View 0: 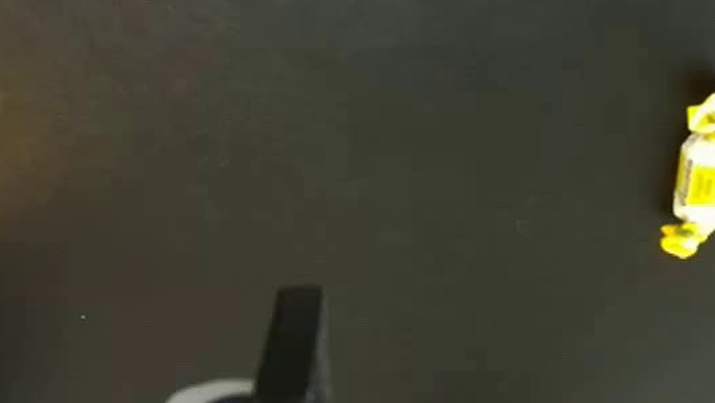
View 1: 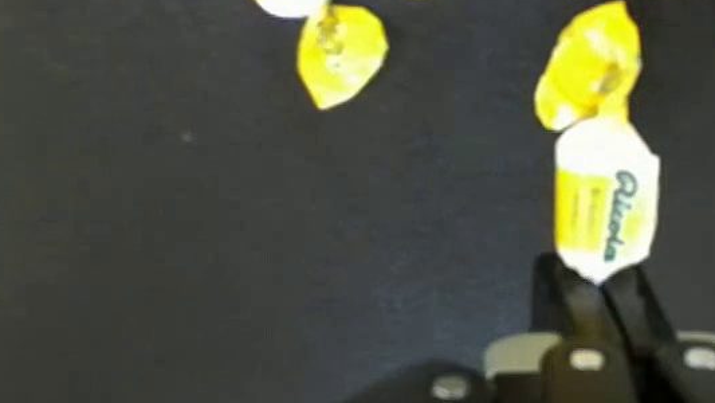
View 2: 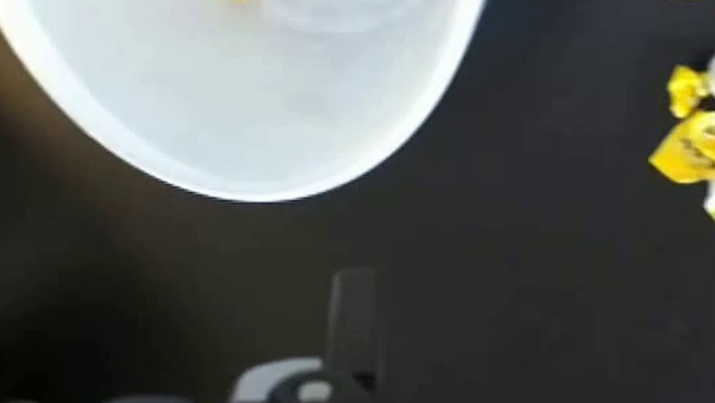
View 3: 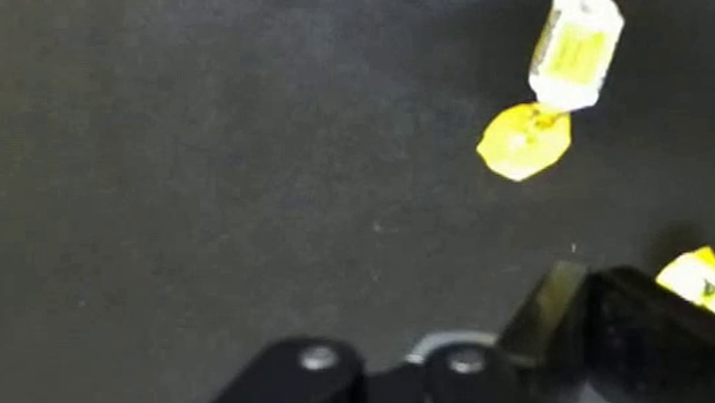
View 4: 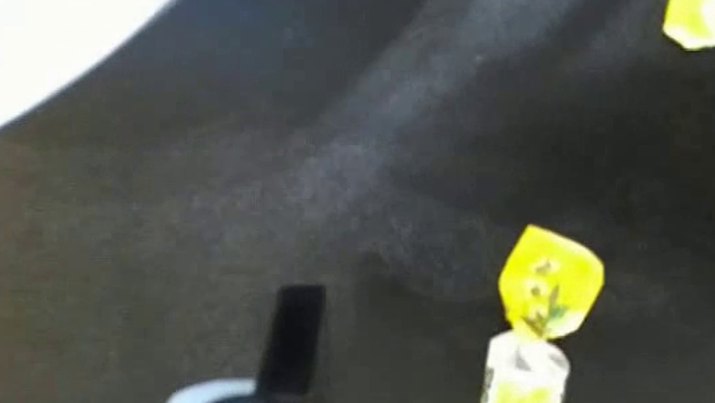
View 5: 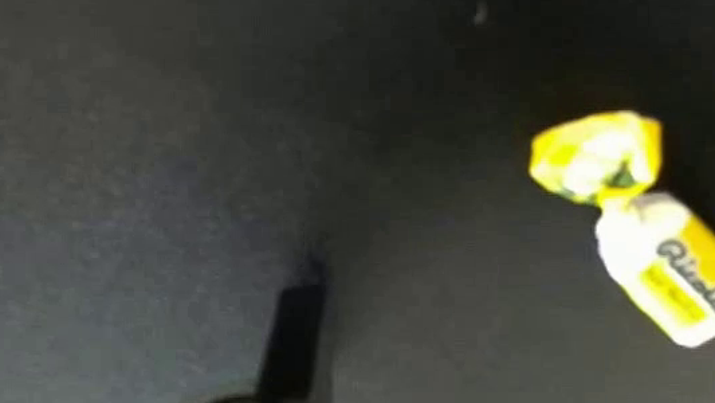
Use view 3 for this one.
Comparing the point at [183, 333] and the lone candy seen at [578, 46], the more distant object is the point at [183, 333].
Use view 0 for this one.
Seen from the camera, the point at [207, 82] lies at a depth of 28.4 centimeters.
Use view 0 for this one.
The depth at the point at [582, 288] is 30.7 centimeters.
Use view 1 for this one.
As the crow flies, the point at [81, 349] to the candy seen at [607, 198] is 17.4 centimeters.
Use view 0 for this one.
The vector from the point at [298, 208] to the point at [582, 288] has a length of 9.3 centimeters.
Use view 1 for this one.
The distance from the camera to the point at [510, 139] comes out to 21.8 centimeters.
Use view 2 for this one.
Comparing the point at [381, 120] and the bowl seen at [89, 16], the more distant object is the bowl seen at [89, 16].
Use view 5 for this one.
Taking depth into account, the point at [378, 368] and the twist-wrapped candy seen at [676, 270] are 5.4 centimeters apart.
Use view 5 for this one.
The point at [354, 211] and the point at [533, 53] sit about 3.7 centimeters from each other.
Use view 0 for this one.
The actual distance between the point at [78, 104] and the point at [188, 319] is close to 8.0 centimeters.
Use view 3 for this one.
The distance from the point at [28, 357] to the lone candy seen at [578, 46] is 15.9 centimeters.
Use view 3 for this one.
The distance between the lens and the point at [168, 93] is 22.7 centimeters.
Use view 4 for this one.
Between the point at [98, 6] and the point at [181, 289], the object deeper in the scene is the point at [181, 289].
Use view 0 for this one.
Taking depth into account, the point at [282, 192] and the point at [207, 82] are 4.0 centimeters apart.
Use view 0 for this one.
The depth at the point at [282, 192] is 29.9 centimeters.
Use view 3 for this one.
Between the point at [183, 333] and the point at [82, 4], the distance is 8.2 centimeters.
